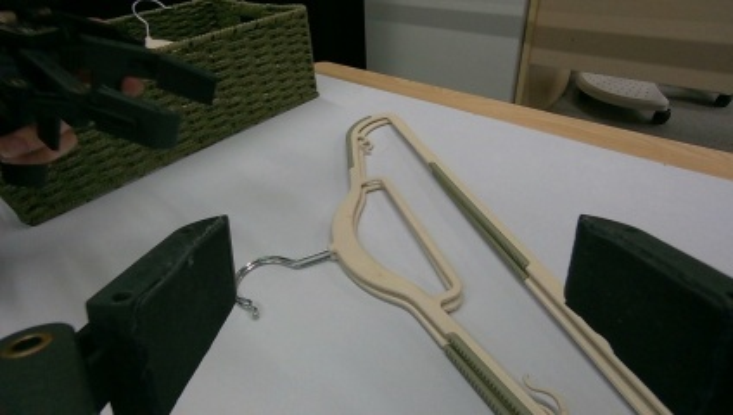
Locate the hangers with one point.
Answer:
[415,234]

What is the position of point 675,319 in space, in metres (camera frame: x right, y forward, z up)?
(0.055, 0.067, -0.020)

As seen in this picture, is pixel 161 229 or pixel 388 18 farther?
pixel 388 18

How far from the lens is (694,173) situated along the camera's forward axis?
13.17 inches

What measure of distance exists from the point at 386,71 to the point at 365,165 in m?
1.468

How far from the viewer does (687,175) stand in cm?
33.4

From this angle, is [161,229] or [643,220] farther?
[161,229]

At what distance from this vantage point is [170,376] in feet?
0.217

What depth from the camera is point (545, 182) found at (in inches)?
13.54

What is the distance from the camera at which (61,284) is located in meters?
0.297

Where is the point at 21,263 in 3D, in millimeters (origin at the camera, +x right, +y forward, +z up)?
(-295, 320, -49)

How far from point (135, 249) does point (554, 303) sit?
0.331 metres

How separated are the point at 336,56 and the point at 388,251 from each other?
139.0 centimetres

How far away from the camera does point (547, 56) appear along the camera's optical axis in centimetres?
135.5

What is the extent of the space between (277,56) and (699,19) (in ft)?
4.037

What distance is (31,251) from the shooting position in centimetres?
33.1

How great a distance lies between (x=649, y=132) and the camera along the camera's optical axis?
1.528 m

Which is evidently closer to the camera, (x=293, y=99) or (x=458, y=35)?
(x=293, y=99)
